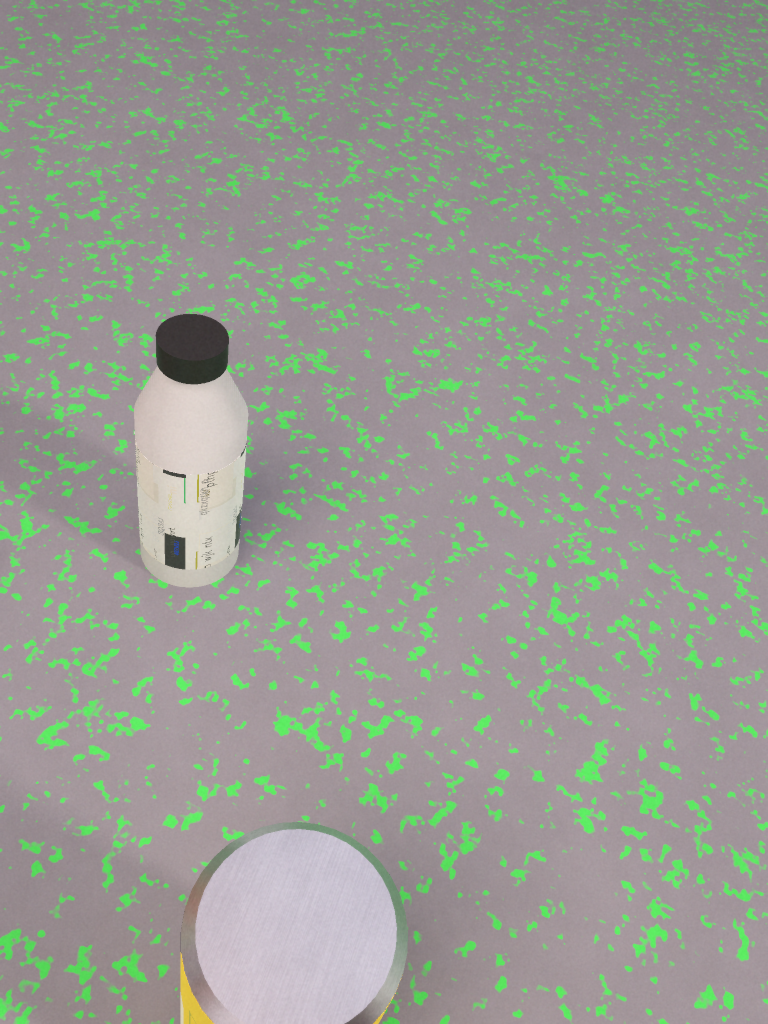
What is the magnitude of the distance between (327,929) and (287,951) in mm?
13

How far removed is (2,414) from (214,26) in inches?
20.72

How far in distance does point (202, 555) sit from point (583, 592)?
0.206 meters

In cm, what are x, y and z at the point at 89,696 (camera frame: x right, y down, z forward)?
(-13.5, 8.5, 45.8)

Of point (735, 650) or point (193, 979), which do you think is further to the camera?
point (735, 650)

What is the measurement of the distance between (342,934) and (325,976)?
12mm

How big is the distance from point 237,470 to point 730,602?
0.285 meters

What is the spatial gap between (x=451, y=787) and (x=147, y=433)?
0.688 ft

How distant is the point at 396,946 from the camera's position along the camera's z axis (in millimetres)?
288

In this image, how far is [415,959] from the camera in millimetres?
405

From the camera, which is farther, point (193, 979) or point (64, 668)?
point (64, 668)

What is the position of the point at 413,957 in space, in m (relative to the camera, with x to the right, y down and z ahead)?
(0.012, 0.181, 0.405)

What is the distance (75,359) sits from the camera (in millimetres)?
601

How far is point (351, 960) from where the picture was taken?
0.930 feet

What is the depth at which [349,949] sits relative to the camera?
285mm

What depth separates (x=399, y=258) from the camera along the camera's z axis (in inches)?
28.35

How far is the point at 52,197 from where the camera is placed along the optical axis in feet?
2.309

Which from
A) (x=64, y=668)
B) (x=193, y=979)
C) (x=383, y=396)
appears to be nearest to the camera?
(x=193, y=979)

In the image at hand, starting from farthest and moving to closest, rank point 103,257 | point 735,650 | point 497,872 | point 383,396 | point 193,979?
point 103,257, point 383,396, point 735,650, point 497,872, point 193,979

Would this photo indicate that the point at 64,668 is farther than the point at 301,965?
Yes

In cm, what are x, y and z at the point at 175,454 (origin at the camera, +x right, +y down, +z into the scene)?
(-9.1, -2.5, 43.3)

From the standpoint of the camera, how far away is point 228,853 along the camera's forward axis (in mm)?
299

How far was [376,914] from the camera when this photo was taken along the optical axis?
0.961 ft
